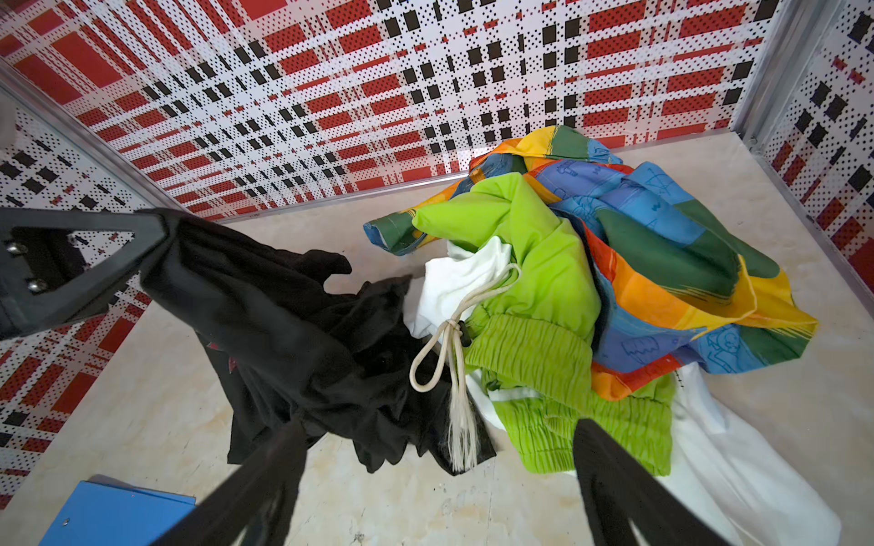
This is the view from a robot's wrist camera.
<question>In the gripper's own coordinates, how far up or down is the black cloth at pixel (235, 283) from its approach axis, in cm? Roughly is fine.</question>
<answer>It's 2 centimetres down.</answer>
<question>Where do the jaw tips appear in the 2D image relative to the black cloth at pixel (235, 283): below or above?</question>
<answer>The jaw tips appear below the black cloth at pixel (235, 283) in the 2D image.</answer>
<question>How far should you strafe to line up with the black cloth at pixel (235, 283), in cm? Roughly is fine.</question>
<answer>Just about 15 centimetres to the left.</answer>
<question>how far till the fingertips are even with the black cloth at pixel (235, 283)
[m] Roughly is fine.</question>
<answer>Roughly 0.13 metres.</answer>
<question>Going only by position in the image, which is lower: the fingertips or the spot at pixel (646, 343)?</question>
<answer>The fingertips are lower in the image.</answer>
